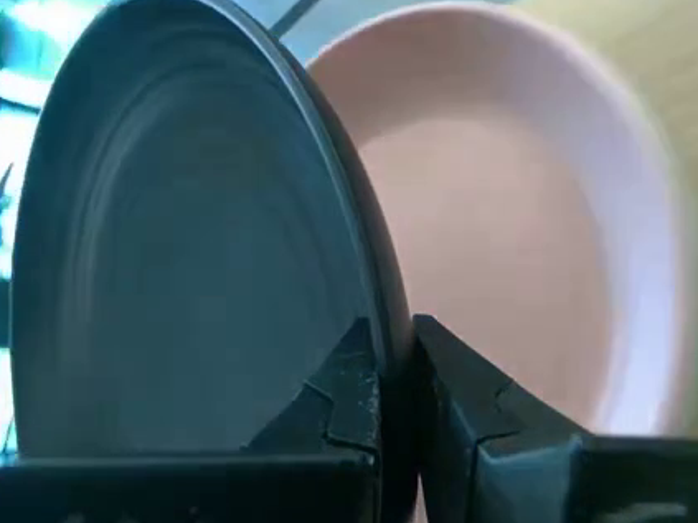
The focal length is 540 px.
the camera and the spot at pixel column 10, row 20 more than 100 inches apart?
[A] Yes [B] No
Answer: A
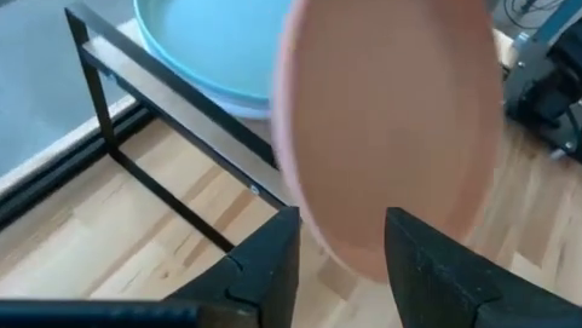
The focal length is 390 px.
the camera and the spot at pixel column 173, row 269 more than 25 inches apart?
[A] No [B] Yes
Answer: A
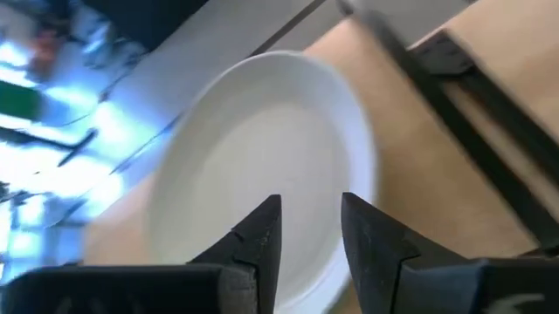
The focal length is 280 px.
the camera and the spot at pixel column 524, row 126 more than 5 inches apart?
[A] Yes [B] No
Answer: A
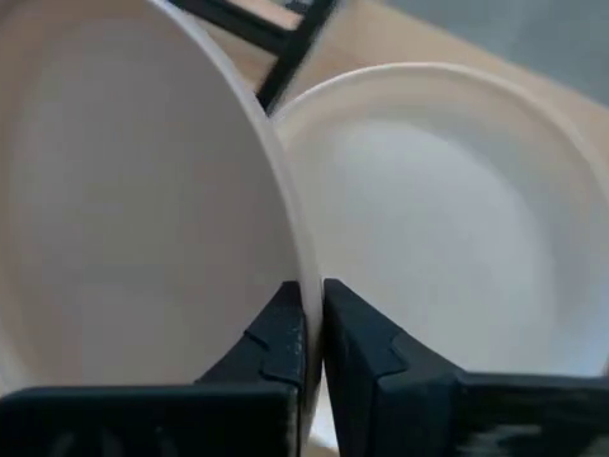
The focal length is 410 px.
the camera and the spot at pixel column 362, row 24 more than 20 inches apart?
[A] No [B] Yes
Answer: A
